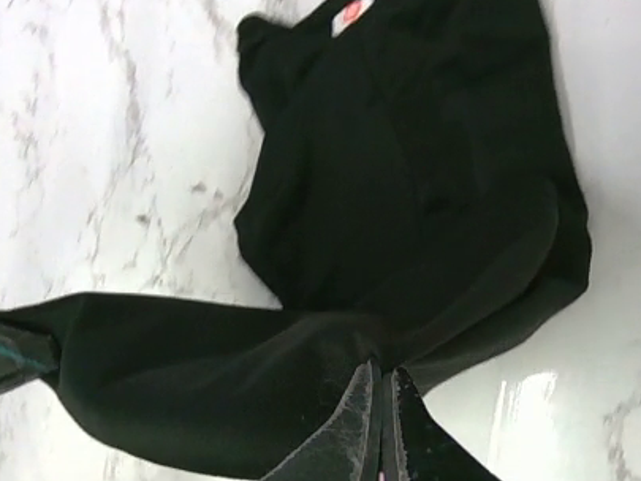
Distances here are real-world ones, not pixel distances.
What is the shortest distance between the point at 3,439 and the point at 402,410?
0.603 m

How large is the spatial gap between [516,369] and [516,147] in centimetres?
10.9

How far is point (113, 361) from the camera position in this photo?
243mm

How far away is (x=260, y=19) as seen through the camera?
0.414m

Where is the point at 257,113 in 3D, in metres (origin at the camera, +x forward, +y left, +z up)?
(0.412, 0.039, 0.081)

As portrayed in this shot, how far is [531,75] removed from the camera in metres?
0.300

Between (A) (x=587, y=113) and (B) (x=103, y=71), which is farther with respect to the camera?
(B) (x=103, y=71)

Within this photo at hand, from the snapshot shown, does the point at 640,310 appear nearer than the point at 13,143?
Yes

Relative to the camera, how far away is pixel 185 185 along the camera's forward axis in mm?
459

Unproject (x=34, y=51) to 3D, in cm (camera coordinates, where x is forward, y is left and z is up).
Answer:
(60.0, 25.4, 16.8)

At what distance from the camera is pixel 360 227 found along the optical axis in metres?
0.350

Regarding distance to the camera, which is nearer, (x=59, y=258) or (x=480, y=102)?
(x=480, y=102)

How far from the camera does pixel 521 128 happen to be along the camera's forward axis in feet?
0.976

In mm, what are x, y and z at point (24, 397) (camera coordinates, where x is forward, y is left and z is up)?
(582, 267, -144)

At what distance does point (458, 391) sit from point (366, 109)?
0.538 ft

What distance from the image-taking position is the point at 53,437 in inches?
21.65

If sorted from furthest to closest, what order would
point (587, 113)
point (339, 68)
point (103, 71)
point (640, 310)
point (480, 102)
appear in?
1. point (103, 71)
2. point (339, 68)
3. point (480, 102)
4. point (587, 113)
5. point (640, 310)

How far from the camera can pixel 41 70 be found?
59.1 cm

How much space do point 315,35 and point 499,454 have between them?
26.4cm

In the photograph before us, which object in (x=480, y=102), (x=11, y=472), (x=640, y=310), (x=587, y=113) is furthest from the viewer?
(x=11, y=472)

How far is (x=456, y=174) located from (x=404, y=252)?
49 millimetres

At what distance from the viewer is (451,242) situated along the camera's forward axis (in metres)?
0.304

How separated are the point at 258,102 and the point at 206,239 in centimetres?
10.5
